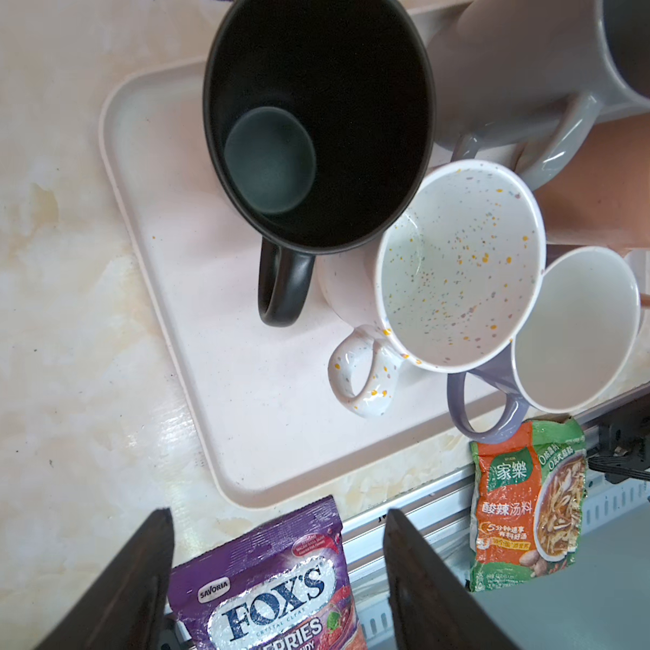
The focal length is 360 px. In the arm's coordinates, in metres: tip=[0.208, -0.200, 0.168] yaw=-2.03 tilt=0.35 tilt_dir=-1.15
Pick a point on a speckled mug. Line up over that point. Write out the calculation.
Speckled mug: at (435, 292)
Going straight down, the gripper lands at: (221, 352)
Error right in the image ≈ 0.139 m
Error up in the image ≈ 0.037 m
Image right, in the arm's axes = (cos(yaw), sin(yaw)) = (cos(-2.03), sin(-2.03)) = (-0.443, -0.896)
Image up, in the arm's axes = (-sin(yaw), cos(yaw)) = (0.896, -0.443)
Move = error right × image right + error up × image up = 0.139 × (-0.443, -0.896) + 0.037 × (0.896, -0.443) = (-0.028, -0.141) m
New position = tip + move = (0.208, -0.200) + (-0.028, -0.141) = (0.180, -0.341) m
Length of the move = √((-0.028)² + (-0.141)²) = 0.144 m
Already lined up (within 0.02 m)? 0.144 ≥ 0.02, so no
